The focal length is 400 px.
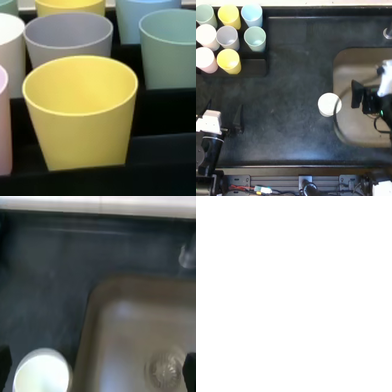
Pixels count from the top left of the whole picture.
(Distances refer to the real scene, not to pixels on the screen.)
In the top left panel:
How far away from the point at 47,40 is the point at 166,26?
111 millimetres

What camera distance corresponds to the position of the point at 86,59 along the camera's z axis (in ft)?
0.96

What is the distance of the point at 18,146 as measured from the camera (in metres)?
0.35

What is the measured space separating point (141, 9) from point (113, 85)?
0.437 ft

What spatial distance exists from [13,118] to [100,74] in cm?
8.7

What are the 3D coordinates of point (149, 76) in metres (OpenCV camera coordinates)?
(0.048, -0.020, 0.359)

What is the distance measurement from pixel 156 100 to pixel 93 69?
0.226ft

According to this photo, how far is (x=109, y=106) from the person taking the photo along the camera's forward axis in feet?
0.98

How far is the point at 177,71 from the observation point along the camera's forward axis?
0.34m

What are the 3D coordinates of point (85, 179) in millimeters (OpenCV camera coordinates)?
(-7, 55, 270)

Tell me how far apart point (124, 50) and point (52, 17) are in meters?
0.08

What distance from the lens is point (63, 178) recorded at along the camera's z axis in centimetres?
26.8

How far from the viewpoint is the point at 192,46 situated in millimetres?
320

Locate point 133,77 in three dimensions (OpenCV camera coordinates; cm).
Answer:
(2.5, -1.4, 26.9)

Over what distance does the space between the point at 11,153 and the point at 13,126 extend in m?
0.03

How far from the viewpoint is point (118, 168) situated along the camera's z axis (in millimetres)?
266

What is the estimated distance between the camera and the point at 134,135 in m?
0.35

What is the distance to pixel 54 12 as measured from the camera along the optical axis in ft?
1.29
